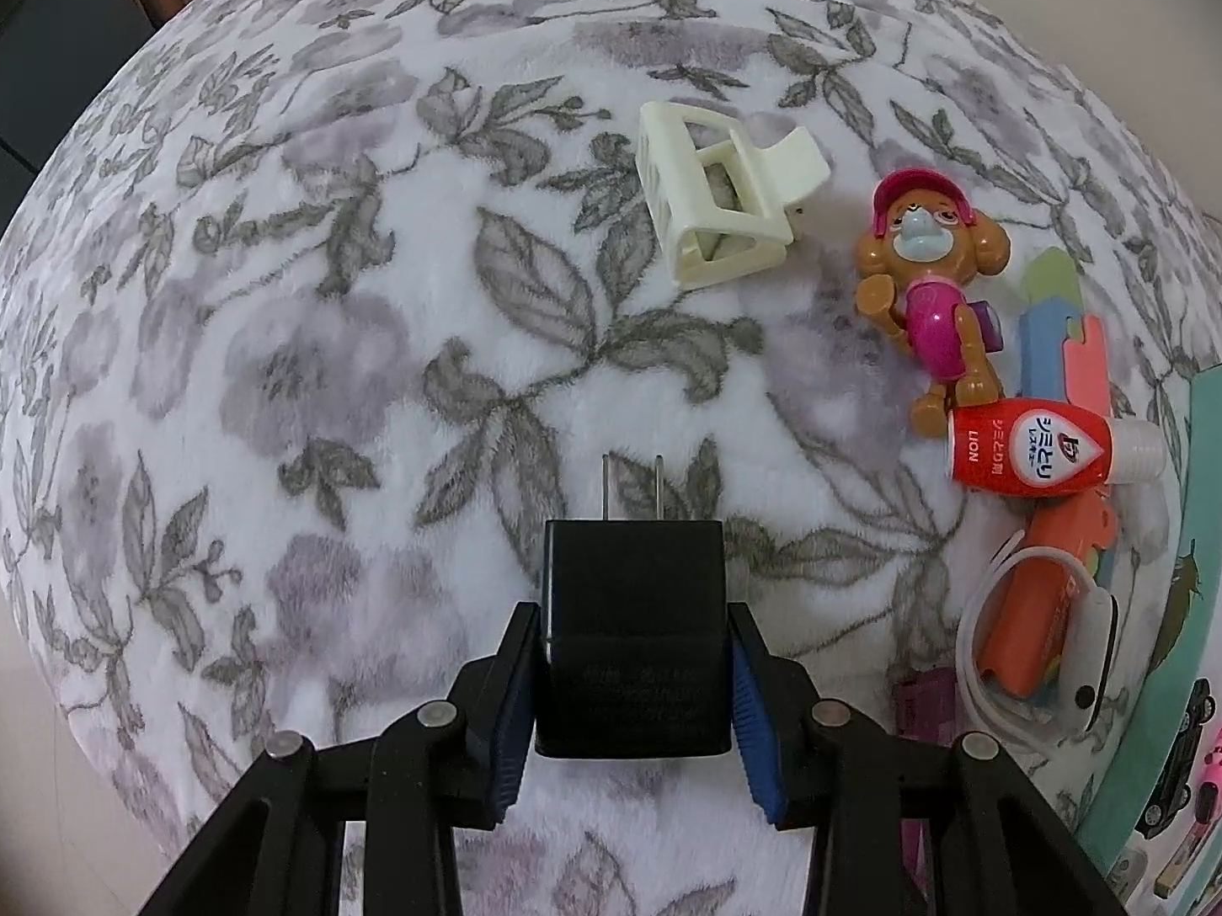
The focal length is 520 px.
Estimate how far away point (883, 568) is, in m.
0.130
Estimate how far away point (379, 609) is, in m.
0.125
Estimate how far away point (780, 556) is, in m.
0.130
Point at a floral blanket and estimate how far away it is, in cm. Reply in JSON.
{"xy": [332, 307], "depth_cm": 13.6}
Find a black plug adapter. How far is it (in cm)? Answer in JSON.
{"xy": [636, 664], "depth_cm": 10.0}
